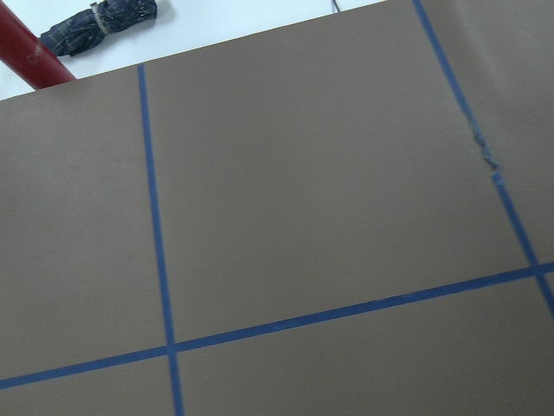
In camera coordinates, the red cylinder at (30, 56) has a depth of 598 mm.
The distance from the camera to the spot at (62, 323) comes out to 472 mm.
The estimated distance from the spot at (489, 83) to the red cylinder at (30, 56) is 642 mm.
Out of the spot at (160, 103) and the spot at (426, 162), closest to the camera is the spot at (426, 162).
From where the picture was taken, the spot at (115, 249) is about 492 mm away.
